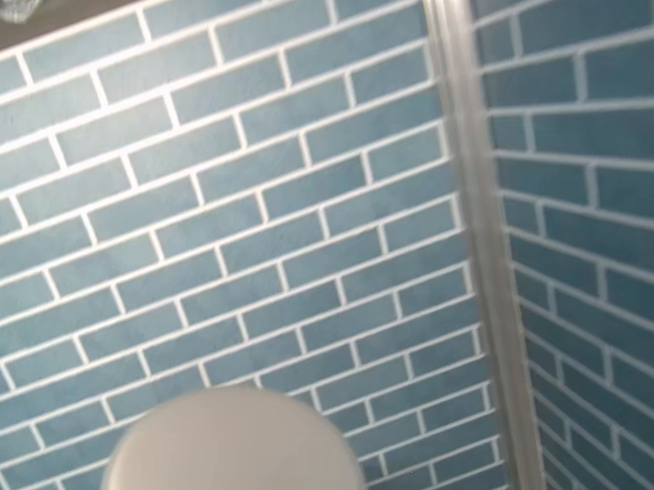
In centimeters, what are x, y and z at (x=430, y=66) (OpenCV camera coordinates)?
(10.7, -18.4, 50.6)

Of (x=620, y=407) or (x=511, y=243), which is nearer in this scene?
(x=620, y=407)

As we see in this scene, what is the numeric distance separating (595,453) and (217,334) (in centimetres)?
42.6

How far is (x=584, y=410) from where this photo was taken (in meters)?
0.526

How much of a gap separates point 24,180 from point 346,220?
1.186ft

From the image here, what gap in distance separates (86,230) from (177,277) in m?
0.113

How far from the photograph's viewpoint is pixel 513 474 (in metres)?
0.649

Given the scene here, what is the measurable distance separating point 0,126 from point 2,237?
0.111 m

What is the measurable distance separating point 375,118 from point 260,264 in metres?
0.203

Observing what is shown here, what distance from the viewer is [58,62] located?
0.376 metres

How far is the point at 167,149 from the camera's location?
0.430m

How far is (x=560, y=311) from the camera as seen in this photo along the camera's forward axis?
0.509 meters

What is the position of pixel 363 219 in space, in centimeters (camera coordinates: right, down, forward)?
(3.9, -2.7, 52.6)

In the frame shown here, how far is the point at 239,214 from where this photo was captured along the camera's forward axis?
1.558ft

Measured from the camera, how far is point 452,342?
1.964ft

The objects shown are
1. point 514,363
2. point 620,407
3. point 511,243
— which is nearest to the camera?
point 620,407

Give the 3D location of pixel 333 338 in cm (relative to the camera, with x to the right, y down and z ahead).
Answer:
(0.4, 11.0, 54.9)

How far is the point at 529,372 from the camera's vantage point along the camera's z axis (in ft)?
1.960

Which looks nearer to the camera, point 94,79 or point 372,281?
point 94,79

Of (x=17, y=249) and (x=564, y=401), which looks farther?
(x=564, y=401)

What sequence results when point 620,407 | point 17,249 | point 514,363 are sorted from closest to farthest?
point 17,249, point 620,407, point 514,363

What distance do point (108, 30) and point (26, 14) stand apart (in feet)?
0.260

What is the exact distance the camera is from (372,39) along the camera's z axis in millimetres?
478
